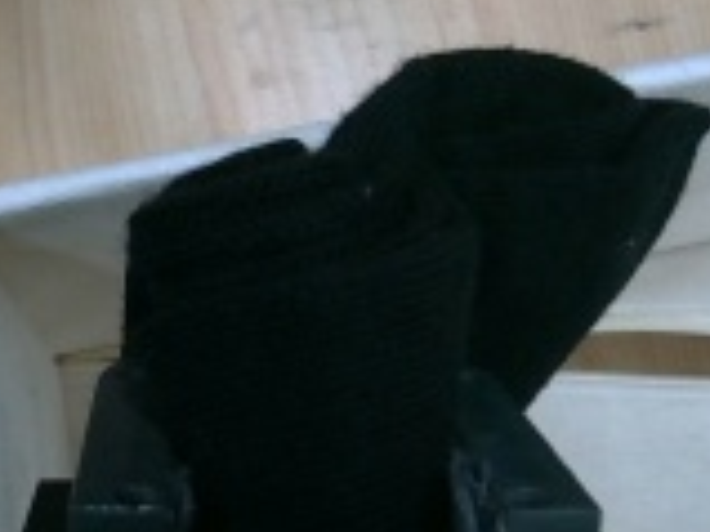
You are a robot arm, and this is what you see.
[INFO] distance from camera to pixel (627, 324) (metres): 0.22
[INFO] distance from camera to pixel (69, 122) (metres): 0.25
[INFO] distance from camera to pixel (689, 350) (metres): 0.23
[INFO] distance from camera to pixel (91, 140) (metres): 0.25
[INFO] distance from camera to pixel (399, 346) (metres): 0.08
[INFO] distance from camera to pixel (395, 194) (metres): 0.09
